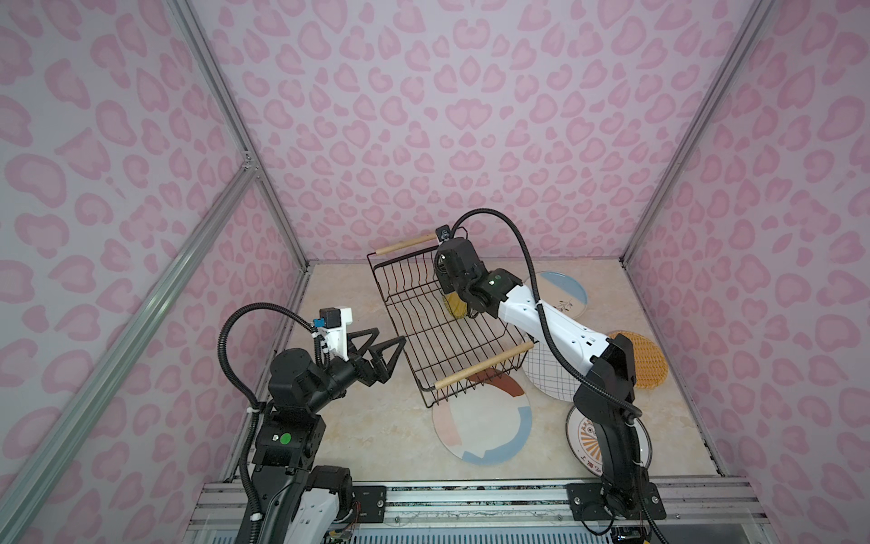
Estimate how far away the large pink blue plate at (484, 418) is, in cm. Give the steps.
Real span ≈ 25.4 cm
Edge pixels: (449, 453), (518, 384)
Span in the image = √((518 − 449)² + (453 − 384)²) = 98 px
Focal length ≈ 340 px
Depth = focal length × real span / span in the image = 340 × 25.4 / 98 = 88.1 cm
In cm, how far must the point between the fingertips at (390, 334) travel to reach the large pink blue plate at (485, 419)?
38.4
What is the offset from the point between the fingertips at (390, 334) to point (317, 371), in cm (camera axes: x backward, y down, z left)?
12.7, 4.1, 9.5
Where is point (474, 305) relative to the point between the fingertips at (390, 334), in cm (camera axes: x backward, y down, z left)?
4.3, -5.9, -16.2
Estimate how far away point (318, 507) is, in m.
0.603
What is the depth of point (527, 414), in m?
0.880
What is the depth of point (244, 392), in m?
0.510
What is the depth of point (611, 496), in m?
0.656
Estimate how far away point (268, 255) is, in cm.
105.8
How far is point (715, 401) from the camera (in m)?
0.874
